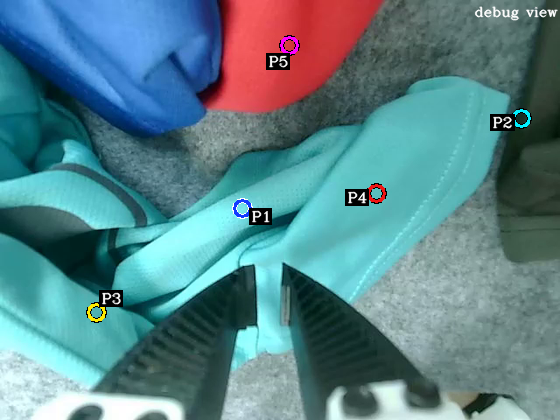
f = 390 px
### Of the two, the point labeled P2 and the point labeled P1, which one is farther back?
The point labeled P2 lies farther out.

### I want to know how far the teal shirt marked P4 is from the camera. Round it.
I'd say 0.13 m.

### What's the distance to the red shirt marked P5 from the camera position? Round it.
The camera is 0.11 m from the red shirt marked P5.

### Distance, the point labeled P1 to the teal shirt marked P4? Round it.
0.04 m

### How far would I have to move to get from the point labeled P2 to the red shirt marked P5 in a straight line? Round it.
I get 0.10 m.

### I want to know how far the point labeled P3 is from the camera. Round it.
Approximately 0.12 m.

